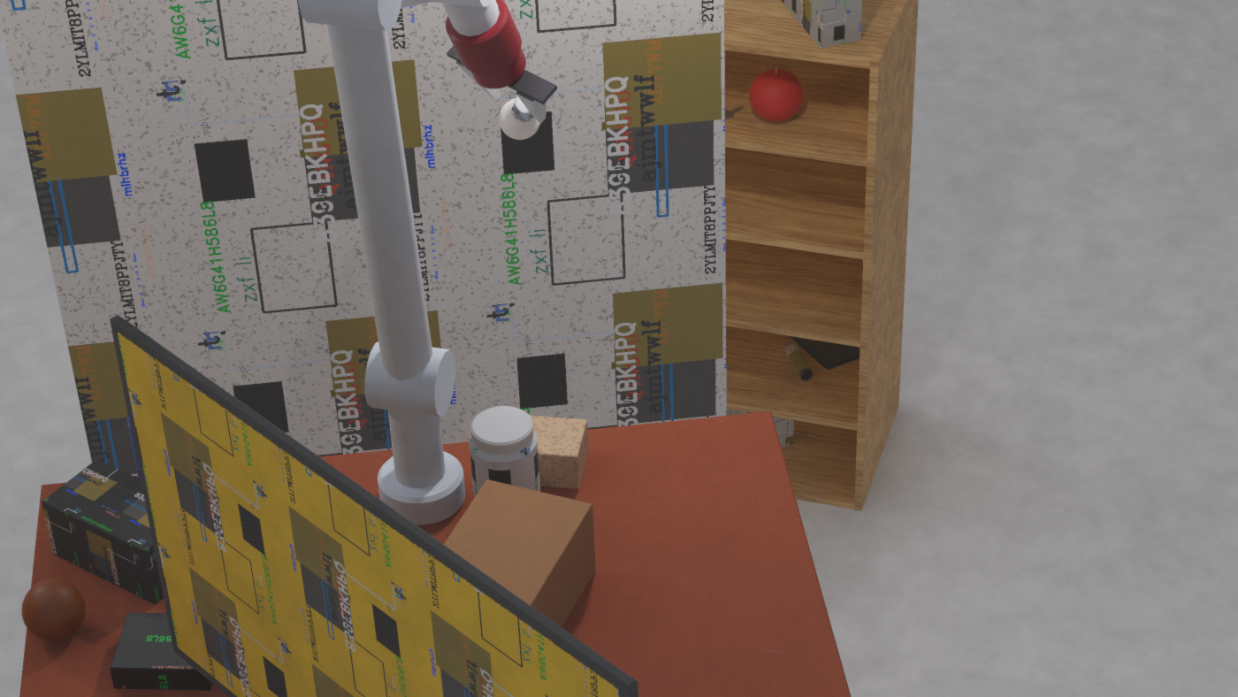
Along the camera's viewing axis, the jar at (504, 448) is 227 centimetres out.
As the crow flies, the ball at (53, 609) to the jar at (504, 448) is 43 centimetres.
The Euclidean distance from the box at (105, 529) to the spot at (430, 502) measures 30 centimetres.
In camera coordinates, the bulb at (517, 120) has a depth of 253 centimetres.
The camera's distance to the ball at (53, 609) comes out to 219 centimetres.
